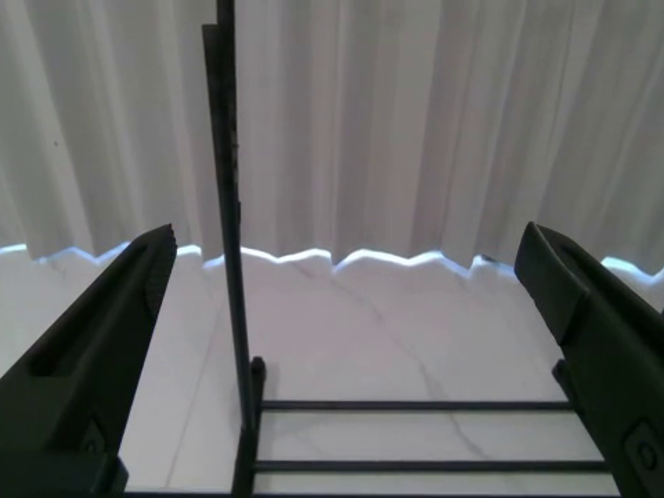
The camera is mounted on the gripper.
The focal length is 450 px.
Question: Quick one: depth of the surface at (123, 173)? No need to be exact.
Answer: 1.4m

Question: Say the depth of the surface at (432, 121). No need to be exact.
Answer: 1.3m

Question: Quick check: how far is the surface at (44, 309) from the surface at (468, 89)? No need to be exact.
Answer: 1.3m

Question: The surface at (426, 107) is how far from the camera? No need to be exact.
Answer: 1.2m

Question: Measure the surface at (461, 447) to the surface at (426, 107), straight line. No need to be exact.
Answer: 0.9m

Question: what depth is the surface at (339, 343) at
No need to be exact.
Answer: 1.1m

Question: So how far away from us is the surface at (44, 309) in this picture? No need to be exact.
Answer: 1.2m

